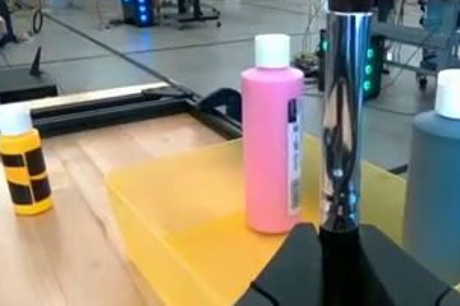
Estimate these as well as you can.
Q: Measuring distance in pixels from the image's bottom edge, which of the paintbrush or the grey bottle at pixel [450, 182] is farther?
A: The paintbrush.
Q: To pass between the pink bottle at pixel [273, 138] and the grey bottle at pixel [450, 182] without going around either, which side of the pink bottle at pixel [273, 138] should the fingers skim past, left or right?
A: Right.
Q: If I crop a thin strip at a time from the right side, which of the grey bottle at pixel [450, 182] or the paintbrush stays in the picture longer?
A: The paintbrush.
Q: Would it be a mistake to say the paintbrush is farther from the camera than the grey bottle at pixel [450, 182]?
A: Yes.
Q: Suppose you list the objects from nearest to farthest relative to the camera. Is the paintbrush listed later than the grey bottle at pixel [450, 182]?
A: No.
